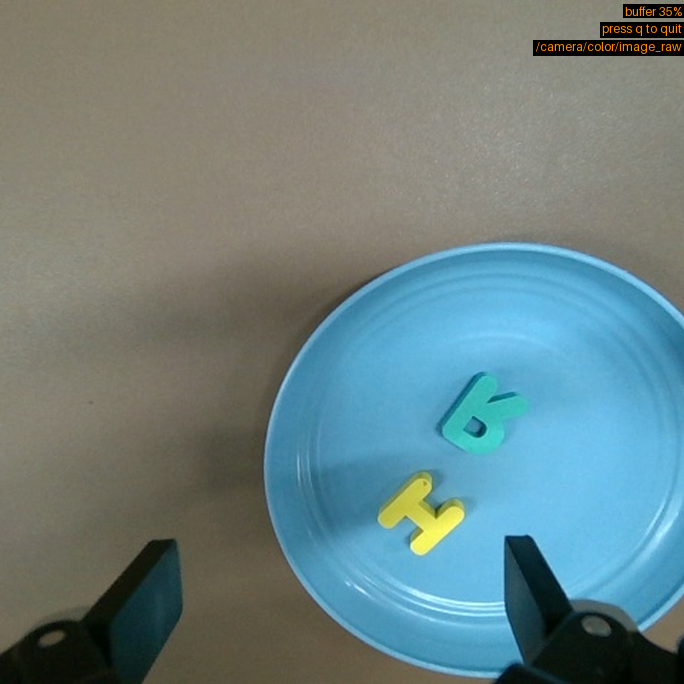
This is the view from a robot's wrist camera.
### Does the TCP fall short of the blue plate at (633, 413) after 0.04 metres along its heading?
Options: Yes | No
Yes

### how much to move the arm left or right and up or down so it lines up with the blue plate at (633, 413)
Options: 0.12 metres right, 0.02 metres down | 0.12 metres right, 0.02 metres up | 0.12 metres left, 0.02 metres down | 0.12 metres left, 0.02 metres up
0.12 metres right, 0.02 metres up

